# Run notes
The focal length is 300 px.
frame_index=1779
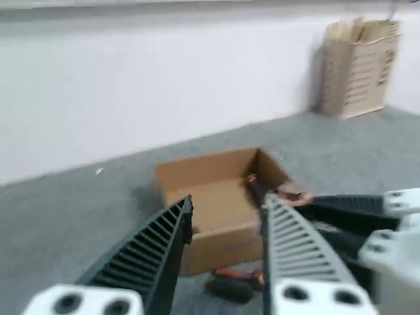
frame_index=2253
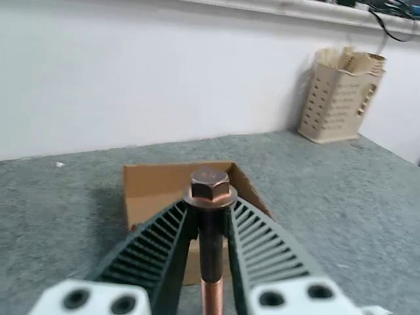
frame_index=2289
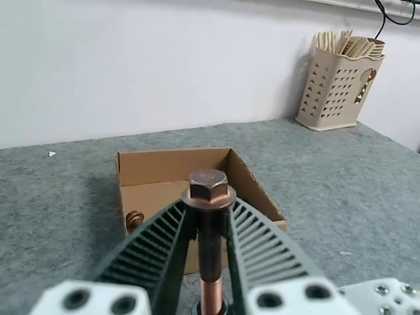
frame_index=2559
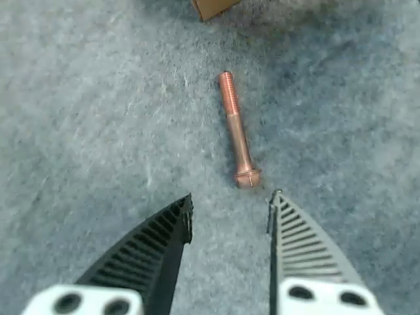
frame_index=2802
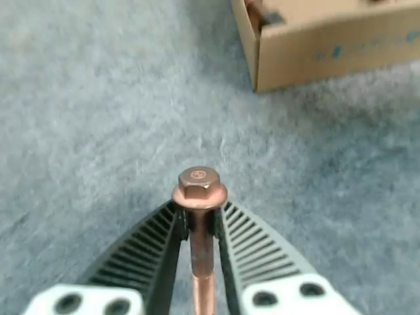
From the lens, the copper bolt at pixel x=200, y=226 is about 11.7 centimeters away.
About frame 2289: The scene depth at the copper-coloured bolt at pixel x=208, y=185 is 11.7 centimeters.
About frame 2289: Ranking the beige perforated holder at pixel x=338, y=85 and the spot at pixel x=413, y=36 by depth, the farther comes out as the spot at pixel x=413, y=36.
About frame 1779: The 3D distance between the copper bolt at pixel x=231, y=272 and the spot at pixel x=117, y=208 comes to 18.5 centimeters.
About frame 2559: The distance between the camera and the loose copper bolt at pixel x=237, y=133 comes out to 18.8 centimeters.
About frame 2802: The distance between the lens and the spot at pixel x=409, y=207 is 16.5 centimeters.
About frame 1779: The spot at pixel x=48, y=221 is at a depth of 38.2 centimeters.
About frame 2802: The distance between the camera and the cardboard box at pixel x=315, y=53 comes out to 17.1 centimeters.
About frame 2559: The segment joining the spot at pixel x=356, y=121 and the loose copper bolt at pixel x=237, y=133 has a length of 7.3 centimeters.
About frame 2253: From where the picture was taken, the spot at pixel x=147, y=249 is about 9.7 centimeters away.
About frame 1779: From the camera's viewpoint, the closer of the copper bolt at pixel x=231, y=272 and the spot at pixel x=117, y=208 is the copper bolt at pixel x=231, y=272.
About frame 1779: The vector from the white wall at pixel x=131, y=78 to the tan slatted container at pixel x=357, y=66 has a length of 42.3 centimeters.
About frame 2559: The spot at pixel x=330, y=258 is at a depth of 8.7 centimeters.
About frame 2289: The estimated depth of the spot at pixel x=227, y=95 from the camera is 57.0 centimeters.
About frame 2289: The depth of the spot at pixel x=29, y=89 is 40.1 centimeters.
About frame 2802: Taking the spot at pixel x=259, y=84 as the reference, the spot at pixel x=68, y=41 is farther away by 5.1 centimeters.
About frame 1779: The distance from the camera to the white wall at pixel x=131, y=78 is 47.1 centimeters.
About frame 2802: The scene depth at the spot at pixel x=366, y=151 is 18.0 centimeters.
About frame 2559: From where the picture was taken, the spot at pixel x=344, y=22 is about 18.5 centimeters away.
